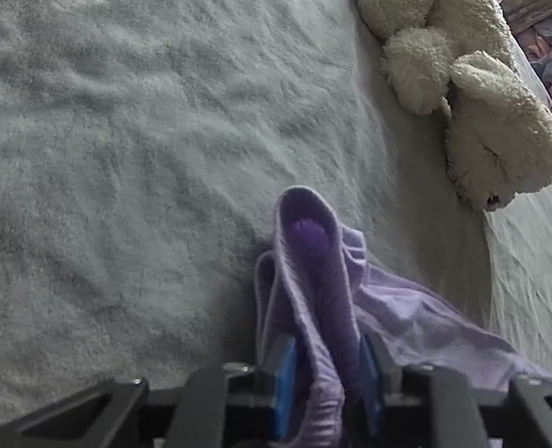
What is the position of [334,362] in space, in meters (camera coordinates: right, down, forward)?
(0.020, 0.049, 0.172)

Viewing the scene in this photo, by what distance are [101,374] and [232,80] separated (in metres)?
0.16

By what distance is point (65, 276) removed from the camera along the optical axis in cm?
14.8

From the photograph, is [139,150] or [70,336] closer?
[70,336]

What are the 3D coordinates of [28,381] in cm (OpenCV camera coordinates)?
(-7.3, 4.5, 12.7)

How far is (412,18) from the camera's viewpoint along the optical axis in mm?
414

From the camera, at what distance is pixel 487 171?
0.41m

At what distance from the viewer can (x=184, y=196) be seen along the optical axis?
19.8 centimetres

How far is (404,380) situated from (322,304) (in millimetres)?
74

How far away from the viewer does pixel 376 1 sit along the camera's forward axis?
1.377 ft

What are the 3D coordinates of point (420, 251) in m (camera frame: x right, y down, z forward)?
(0.099, 0.019, 0.334)

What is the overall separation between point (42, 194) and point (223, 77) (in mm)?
123

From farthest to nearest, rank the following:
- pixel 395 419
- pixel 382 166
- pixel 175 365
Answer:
pixel 382 166, pixel 175 365, pixel 395 419

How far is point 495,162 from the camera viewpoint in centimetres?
41.2

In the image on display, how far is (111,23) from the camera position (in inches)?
7.93

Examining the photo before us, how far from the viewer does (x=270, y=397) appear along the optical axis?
10.7 centimetres

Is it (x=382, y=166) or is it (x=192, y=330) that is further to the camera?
(x=382, y=166)

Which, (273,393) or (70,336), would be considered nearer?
(273,393)

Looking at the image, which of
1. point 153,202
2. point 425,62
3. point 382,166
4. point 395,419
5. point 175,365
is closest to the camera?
point 395,419

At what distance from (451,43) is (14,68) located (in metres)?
0.38

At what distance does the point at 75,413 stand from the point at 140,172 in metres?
0.12

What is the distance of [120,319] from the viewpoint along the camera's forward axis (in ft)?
0.51

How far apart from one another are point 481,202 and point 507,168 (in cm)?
4.0
